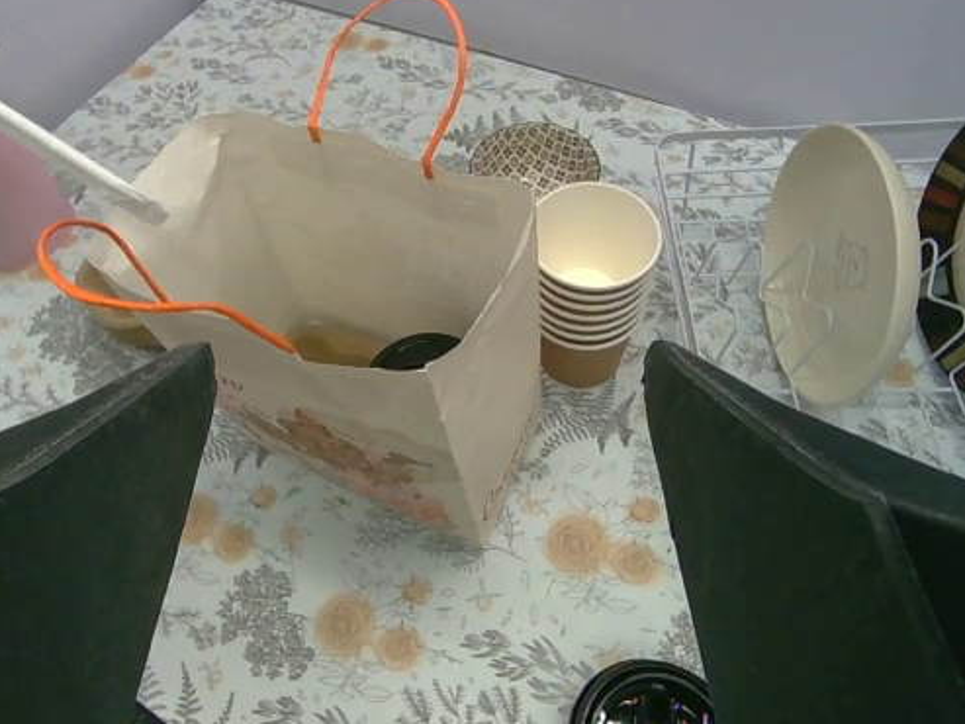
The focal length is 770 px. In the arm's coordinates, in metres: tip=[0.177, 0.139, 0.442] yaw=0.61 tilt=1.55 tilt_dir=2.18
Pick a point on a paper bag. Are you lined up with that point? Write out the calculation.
Paper bag: at (296, 226)
Where the gripper would land, going straight down: (511, 719)
Gap right in the picture ≈ -0.124 m
Gap up in the picture ≈ 0.272 m
Picture right, in the arm's axes = (cos(yaw), sin(yaw)) = (cos(0.61), sin(0.61)) = (0.820, 0.573)
Picture up, in the arm's axes = (-sin(yaw), cos(yaw)) = (-0.573, 0.820)
Move = gap right × picture right + gap up × picture up = -0.124 × (0.820, 0.573) + 0.272 × (-0.573, 0.820) = (-0.258, 0.152) m
Goal = tip + move = (0.177, 0.139) + (-0.258, 0.152) = (-0.081, 0.291) m
Length of the move = √((-0.258)² + 0.152²) = 0.299 m
Lined up (within 0.02 m)? 0.299 ≥ 0.02, so no
